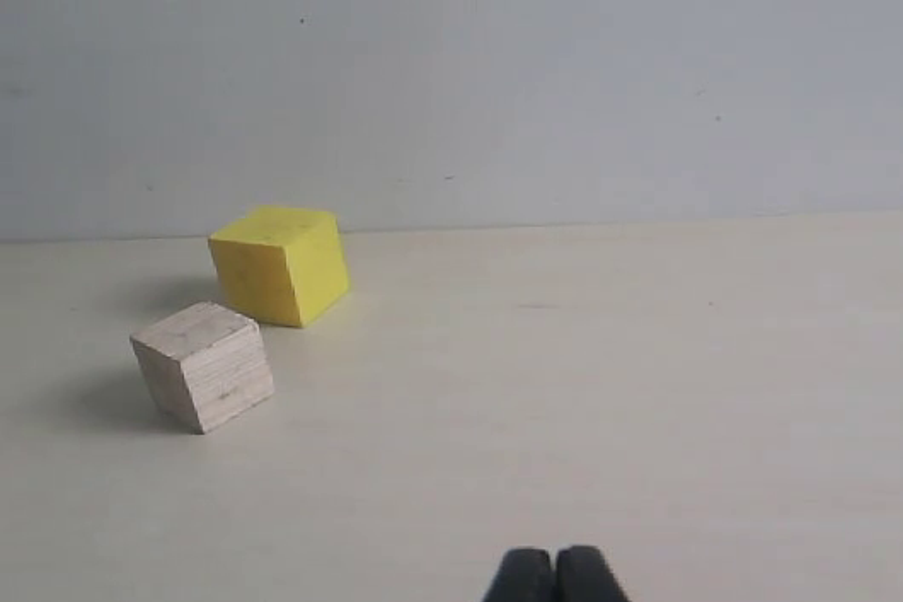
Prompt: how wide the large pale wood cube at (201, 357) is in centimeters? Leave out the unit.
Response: 7.2

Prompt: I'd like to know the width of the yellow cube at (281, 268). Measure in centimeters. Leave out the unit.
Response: 8.2

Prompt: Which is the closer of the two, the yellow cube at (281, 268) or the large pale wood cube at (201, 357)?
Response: large pale wood cube

